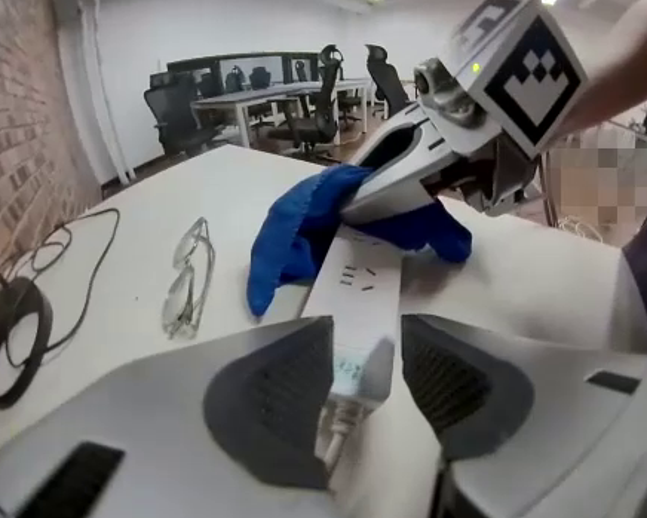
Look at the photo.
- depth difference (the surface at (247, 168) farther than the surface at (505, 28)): 35.6 centimetres
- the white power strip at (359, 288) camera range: 13.8 centimetres
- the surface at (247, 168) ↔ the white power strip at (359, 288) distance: 36.3 centimetres
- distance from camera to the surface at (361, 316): 12.5 centimetres
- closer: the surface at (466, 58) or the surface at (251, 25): the surface at (466, 58)
